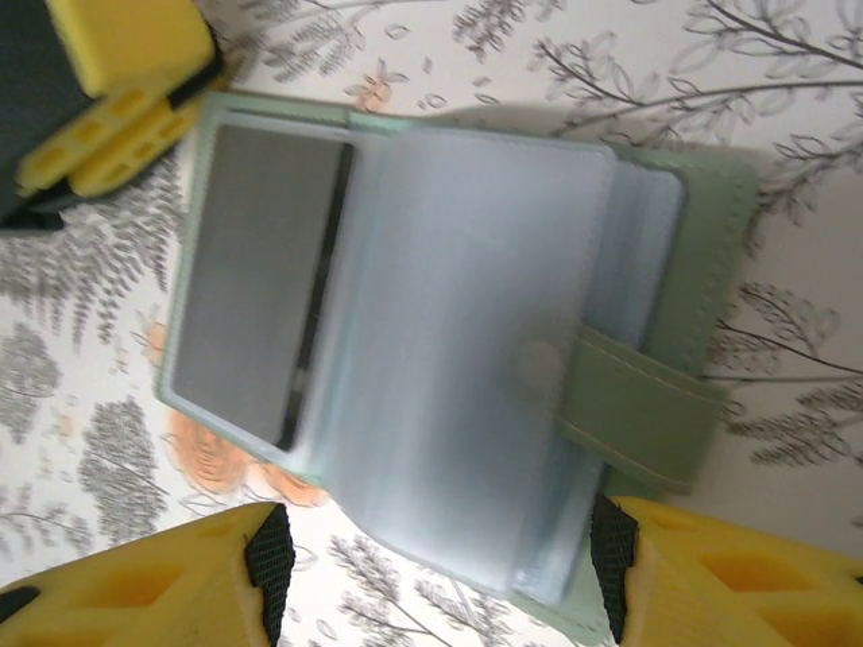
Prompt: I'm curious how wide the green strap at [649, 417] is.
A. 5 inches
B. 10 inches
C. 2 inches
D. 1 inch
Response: D

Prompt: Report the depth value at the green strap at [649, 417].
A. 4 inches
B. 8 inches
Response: A

